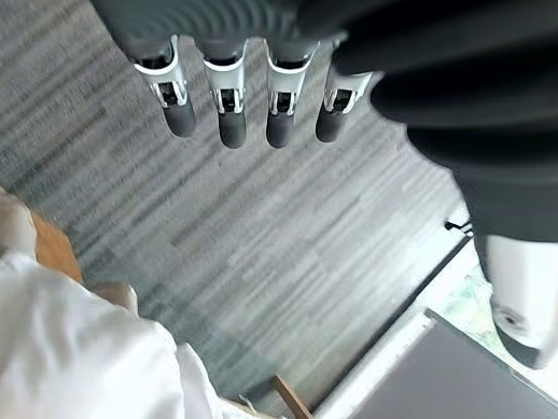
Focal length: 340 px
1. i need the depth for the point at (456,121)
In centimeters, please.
7.1
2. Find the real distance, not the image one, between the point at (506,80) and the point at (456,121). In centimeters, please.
1.2
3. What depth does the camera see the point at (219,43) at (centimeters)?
10.3
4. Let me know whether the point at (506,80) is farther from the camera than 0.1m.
no
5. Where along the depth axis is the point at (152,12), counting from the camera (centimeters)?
8.7
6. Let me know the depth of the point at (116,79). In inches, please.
24.7
